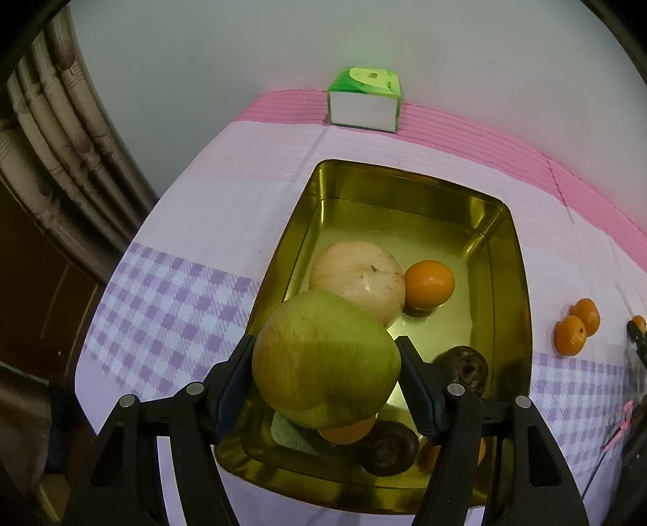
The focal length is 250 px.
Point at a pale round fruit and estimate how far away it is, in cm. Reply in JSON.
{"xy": [358, 279], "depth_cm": 14.3}
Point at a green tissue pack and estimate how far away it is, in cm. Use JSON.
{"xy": [364, 99], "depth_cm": 26.7}
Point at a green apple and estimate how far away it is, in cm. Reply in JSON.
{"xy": [324, 360], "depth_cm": 8.4}
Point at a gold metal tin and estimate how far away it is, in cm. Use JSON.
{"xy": [520, 291], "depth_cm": 14.1}
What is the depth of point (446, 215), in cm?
21.6
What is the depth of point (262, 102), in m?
0.369
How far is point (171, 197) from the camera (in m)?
0.256
